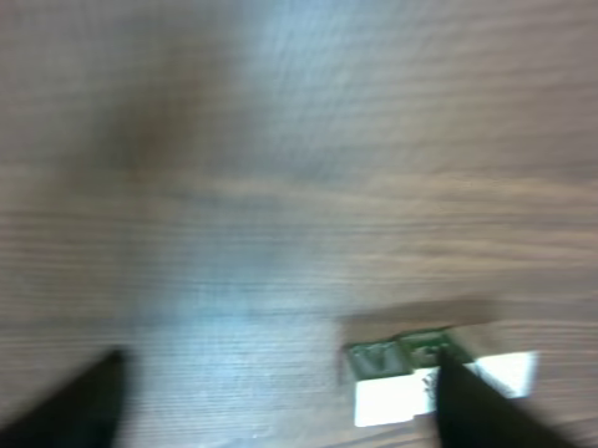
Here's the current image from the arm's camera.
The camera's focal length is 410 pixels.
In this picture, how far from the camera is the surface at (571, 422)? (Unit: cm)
Close to 29.1 cm.
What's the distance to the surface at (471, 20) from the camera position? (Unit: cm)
18.9 cm or so.
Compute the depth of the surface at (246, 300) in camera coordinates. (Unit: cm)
That's 21.6 cm.
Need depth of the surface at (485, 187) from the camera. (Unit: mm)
Maybe 218 mm.
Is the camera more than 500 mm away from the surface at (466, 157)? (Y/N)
N
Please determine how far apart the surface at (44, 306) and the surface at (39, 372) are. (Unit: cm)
The distance is about 4.2 cm.
